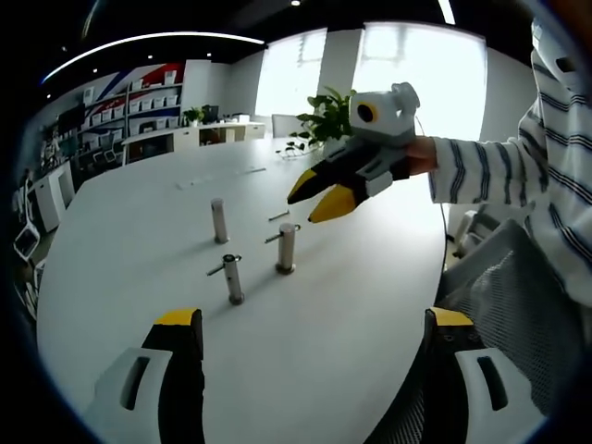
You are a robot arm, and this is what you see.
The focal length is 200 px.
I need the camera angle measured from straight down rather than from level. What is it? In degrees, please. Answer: 59
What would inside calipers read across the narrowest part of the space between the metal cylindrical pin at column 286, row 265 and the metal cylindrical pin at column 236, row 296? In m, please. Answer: 0.060
